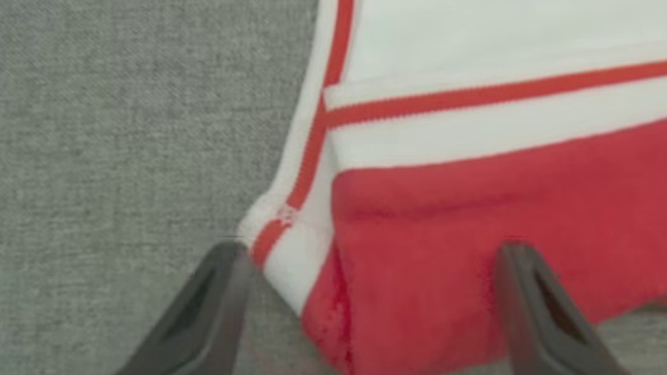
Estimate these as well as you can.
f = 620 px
Measured from the camera, the spot at (x=622, y=39) is thirteen centimetres away.
The straight-line distance between the spot at (x=619, y=268) and the spot at (x=622, y=39) is five centimetres.
Relative to the camera, the spot at (x=404, y=162) sits at a depth of twelve centimetres.
